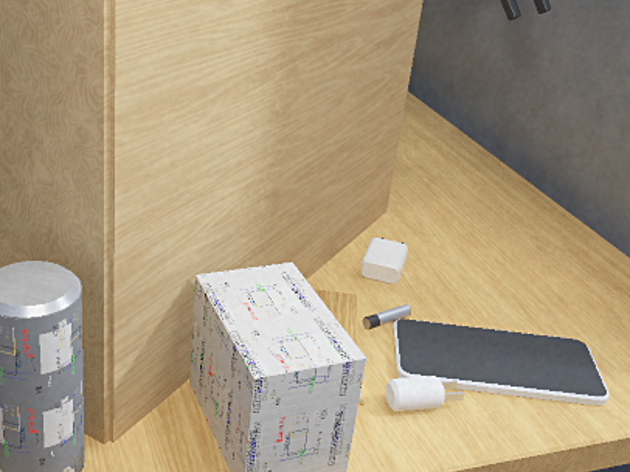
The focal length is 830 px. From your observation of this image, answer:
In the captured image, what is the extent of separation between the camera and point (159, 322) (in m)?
0.529

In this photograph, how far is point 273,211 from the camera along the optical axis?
626 mm

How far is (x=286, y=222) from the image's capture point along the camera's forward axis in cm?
65.2

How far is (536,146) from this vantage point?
3.262 ft

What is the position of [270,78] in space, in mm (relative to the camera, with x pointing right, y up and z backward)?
(-30, 106, -555)

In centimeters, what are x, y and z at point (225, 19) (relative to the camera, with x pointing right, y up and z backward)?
(-5.3, 12.8, -48.4)

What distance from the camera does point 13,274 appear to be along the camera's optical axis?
0.442 m

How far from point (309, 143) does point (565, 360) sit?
0.850ft

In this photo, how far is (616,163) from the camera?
34.35 inches

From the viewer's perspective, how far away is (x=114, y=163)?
436 millimetres

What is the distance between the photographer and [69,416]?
46.3cm

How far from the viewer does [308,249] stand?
709 mm

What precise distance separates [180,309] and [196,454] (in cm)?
9.3

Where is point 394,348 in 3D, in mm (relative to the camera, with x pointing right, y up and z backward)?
(61, -87, -647)
